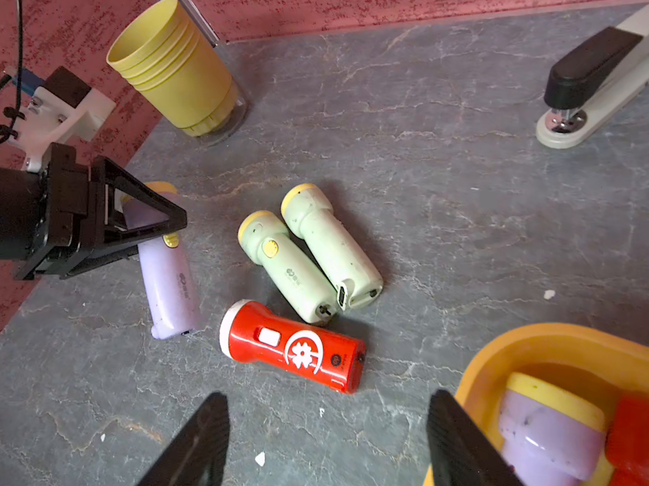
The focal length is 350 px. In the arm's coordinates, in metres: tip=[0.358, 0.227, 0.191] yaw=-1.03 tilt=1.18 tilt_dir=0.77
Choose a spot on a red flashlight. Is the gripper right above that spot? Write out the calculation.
Red flashlight: pixel (313, 352)
Spot straight below the gripper: (454, 469)
Error right in the picture: about -0.081 m
Error up in the picture: about 0.066 m
Picture right, in the arm's axes = (cos(yaw), sin(yaw)) = (cos(-1.03), sin(-1.03)) = (0.515, -0.857)
Picture up, in the arm's axes = (-sin(yaw), cos(yaw)) = (0.857, 0.515)
Move = error right * picture right + error up * picture up = -0.081 * (0.515, -0.857) + 0.066 * (0.857, 0.515) = (0.015, 0.103) m
New position = tip + move = (0.358, 0.227) + (0.015, 0.103) = (0.373, 0.330) m
Distance to move = sqrt(0.015^2 + 0.103^2) = 0.104 m
Lined up (within 0.02 m)? 0.104 >= 0.02, so no
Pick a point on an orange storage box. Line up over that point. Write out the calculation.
Orange storage box: pixel (592, 363)
Spot straight below the gripper: (454, 469)
Error right in the picture: about 0.084 m
Error up in the picture: about 0.037 m
Picture right, in the arm's axes = (cos(yaw), sin(yaw)) = (cos(-1.03), sin(-1.03)) = (0.515, -0.857)
Picture up, in the arm's axes = (-sin(yaw), cos(yaw)) = (0.857, 0.515)
Move = error right * picture right + error up * picture up = 0.084 * (0.515, -0.857) + 0.037 * (0.857, 0.515) = (0.075, -0.053) m
New position = tip + move = (0.358, 0.227) + (0.075, -0.053) = (0.433, 0.174) m
Distance to move = sqrt(0.075^2 + (-0.053)^2) = 0.092 m
Lined up before the move (within 0.02 m)? 0.092 >= 0.02, so no
